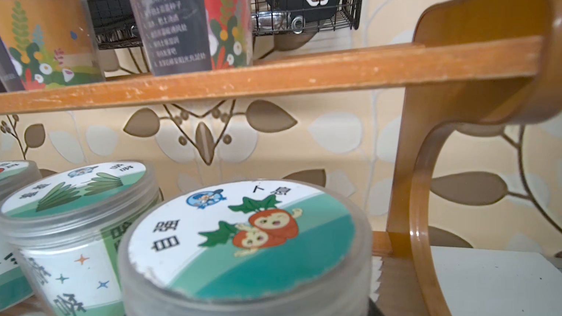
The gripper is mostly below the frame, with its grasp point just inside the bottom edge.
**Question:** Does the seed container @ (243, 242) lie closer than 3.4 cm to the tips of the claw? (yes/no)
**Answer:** No

